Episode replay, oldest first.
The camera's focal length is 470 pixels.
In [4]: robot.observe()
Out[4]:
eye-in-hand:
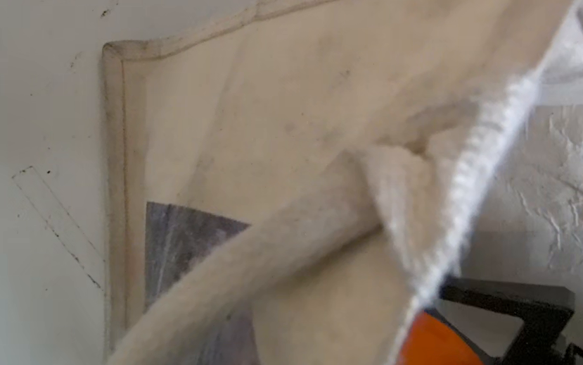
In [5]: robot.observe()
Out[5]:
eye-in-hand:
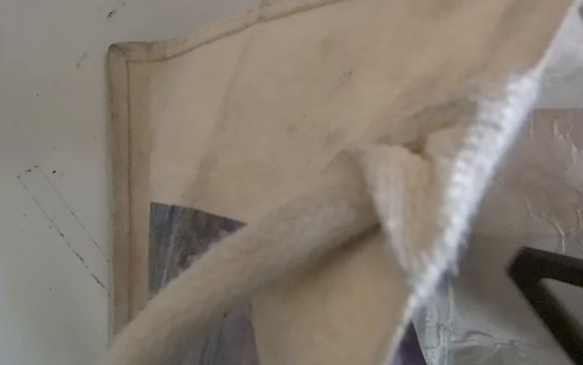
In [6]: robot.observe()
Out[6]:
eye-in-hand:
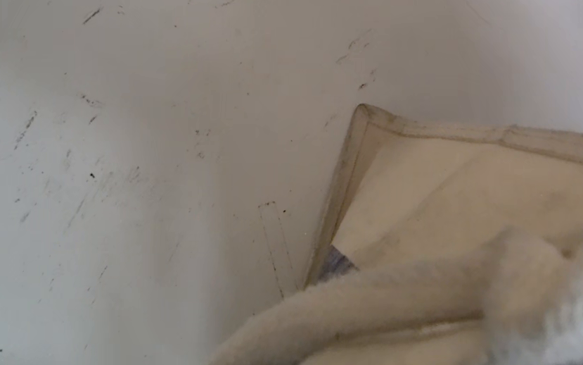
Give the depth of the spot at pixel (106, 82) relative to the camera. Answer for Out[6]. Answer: ~26.8 centimetres
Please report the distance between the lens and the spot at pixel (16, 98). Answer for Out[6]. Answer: ~24.9 centimetres
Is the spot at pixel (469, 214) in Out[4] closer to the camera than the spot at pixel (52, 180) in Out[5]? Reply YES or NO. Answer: YES
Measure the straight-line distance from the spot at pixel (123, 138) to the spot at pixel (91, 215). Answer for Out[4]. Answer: ~4.9 centimetres
